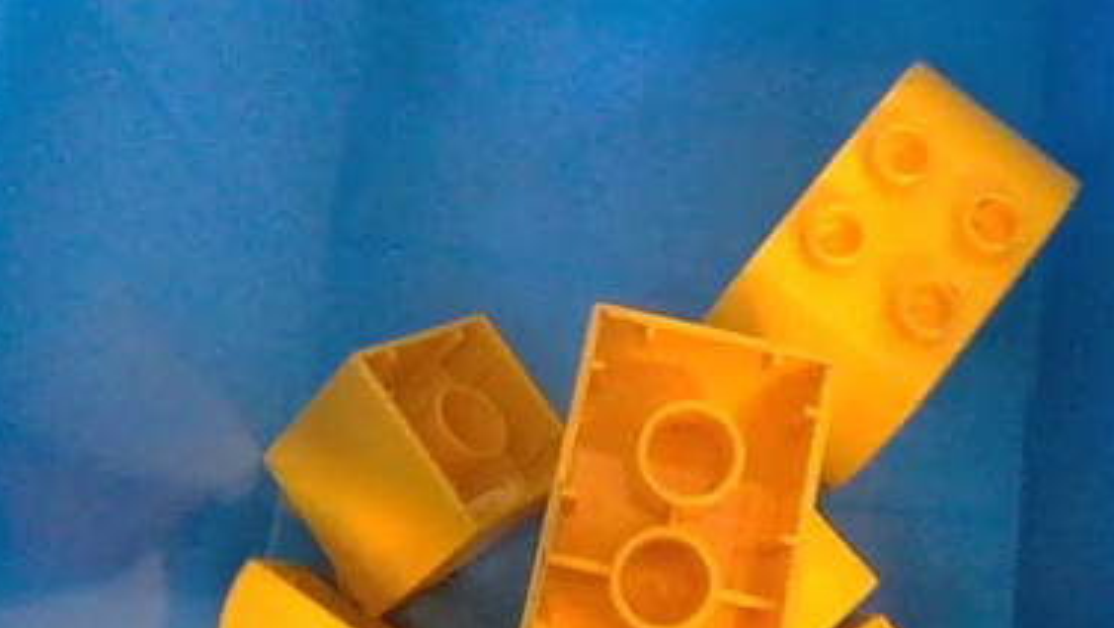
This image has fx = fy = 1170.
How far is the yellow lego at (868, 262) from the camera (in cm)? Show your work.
Physical size ~ 3.1 cm
Opposite edges: (794, 204), (968, 342)
Apparent size = sqrt((968 - 794)**2 + (342 - 204)**2) = 222 px
Distance from the camera = focal length * physical size / apparent size = 1170 * 3.1 / 222 = 16.3 cm
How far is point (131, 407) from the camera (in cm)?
13.0
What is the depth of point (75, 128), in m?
0.110
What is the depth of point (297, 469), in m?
0.176
